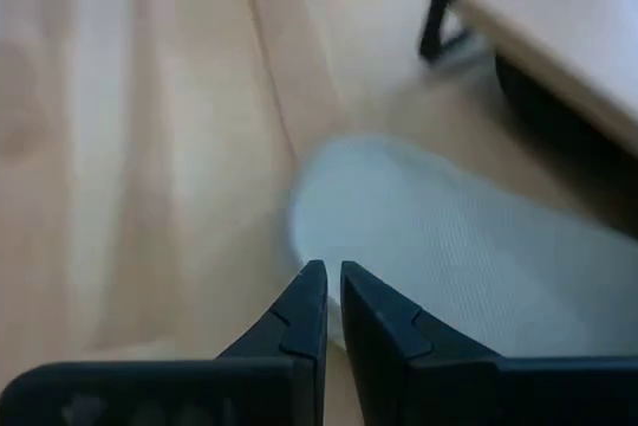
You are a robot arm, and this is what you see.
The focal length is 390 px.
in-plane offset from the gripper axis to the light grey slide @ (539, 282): Right by 8.1 cm, down by 2.3 cm.
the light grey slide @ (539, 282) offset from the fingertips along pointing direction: 3.5 cm.
